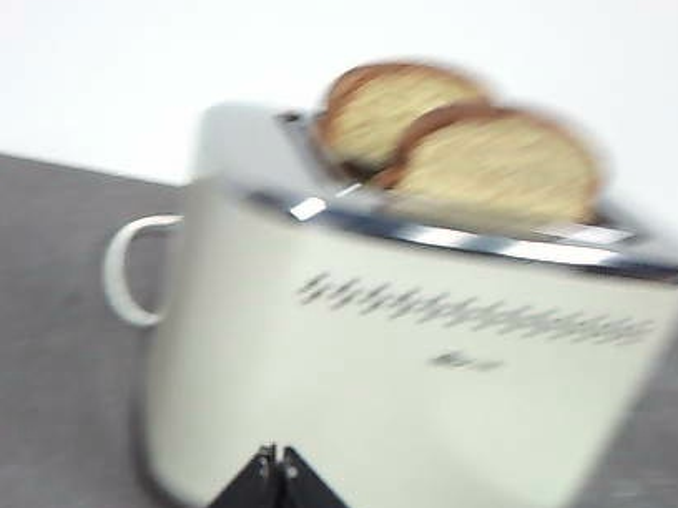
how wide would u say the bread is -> 4.5 centimetres
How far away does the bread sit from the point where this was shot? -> 33.4 centimetres
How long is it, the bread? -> 9.3 centimetres
